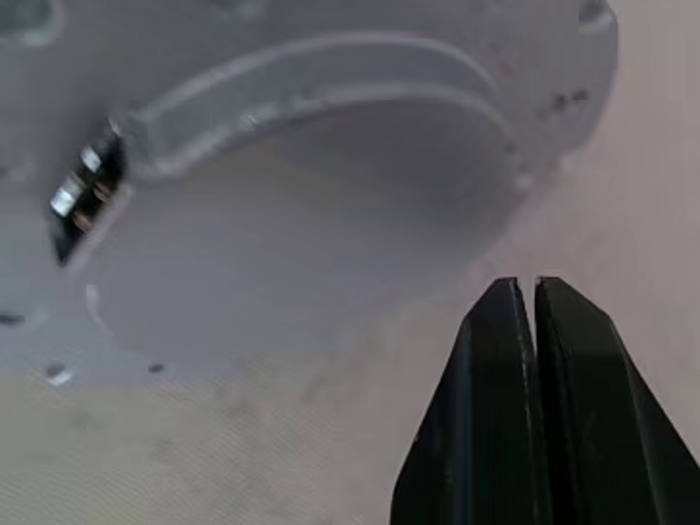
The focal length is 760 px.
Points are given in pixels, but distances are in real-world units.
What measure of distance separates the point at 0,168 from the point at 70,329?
0.029 metres

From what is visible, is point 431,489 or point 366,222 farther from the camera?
point 366,222

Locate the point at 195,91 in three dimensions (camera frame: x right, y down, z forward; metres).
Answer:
(-0.016, -0.019, 0.083)

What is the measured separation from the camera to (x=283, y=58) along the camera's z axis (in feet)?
0.268

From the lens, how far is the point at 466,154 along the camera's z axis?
0.337 ft

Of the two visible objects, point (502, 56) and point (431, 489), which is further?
point (502, 56)

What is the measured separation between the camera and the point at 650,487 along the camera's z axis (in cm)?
6.4

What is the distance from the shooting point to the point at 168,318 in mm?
109

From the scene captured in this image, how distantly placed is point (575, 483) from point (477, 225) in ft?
0.156

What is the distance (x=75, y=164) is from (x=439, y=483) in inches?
2.03

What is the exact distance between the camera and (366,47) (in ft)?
0.273

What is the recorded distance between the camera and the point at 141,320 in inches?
4.23

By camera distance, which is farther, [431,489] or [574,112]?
[574,112]

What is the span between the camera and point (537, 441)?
0.232ft

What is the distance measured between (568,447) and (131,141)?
55mm

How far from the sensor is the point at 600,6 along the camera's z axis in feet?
0.315

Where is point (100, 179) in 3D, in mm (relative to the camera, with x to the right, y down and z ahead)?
(-27, -9, 87)

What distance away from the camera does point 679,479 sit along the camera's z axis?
0.216ft

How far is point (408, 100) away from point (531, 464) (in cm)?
4.4

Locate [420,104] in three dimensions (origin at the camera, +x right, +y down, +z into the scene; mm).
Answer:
(9, -19, 91)
